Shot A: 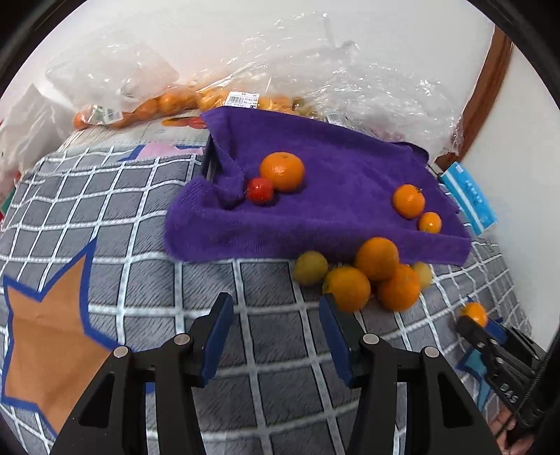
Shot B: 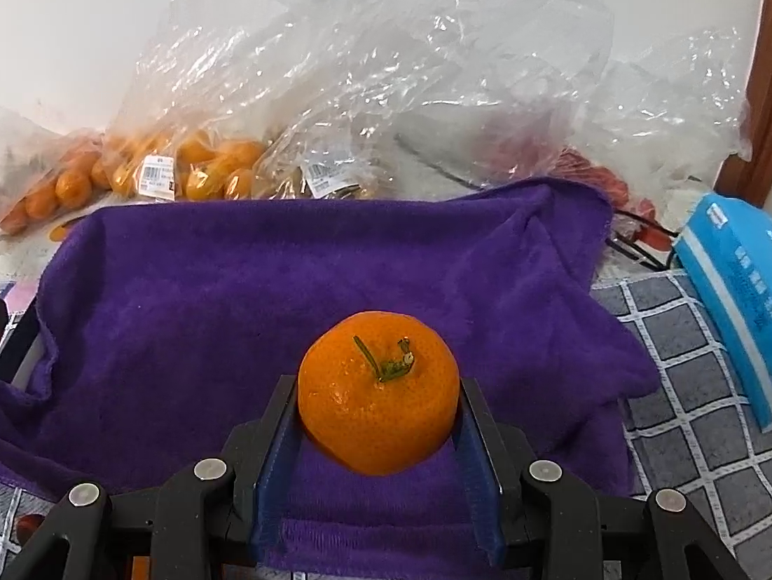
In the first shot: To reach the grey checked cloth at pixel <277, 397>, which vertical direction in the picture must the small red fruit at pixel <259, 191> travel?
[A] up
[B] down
[B] down
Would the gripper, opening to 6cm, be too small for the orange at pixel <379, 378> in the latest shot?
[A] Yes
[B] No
[B] No
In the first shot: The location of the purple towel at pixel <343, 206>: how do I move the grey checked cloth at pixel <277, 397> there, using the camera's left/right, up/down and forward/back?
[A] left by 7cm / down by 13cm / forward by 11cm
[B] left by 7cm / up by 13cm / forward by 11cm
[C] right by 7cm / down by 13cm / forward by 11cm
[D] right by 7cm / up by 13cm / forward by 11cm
[D] right by 7cm / up by 13cm / forward by 11cm
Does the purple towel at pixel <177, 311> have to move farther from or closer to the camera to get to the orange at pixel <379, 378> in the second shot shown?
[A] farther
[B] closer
[B] closer
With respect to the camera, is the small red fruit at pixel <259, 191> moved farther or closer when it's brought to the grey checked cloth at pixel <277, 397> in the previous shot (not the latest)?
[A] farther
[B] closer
[B] closer
